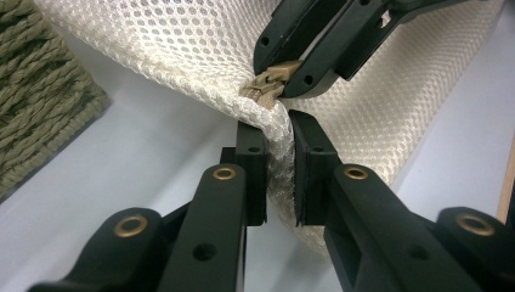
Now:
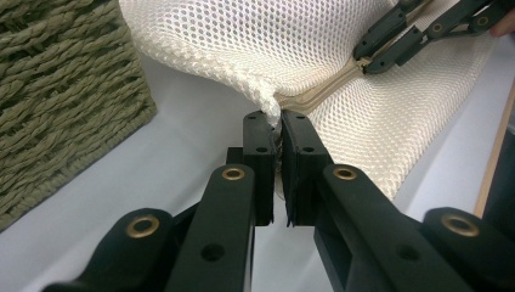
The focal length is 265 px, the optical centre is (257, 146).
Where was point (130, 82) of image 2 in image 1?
[57, 67]
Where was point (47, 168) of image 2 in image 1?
out of view
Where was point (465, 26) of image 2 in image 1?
out of view
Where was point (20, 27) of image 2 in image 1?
out of view
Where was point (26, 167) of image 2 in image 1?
out of view
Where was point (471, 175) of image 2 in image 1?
[496, 137]
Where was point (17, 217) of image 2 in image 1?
out of view
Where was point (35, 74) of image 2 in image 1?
out of view
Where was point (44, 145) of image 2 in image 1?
out of view
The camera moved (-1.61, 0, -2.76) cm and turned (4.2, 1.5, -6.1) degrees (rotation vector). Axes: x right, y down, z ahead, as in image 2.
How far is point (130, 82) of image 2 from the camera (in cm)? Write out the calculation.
Same point in image 1: (57, 67)
Lens distortion: small
With the camera's turn undone = (57, 67) rotated by (-4.2, -1.5, 6.1) degrees = (59, 65)
Parallax in x = 59 - 130 = -71 px
Pixels from centre = 59 - 257 = -198 px
Depth = (focal length * move right - pixels from centre * move ahead) / parallax = (265 * (-1.61) - (-198) * (-2.76)) / (-71) = (-426.65 - 546.48) / (-71) = -973.13 / (-71) = 13.7 cm
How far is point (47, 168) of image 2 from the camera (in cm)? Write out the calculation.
Same point in image 1: out of view, so can't triangulate
Depth: about 12.3 cm
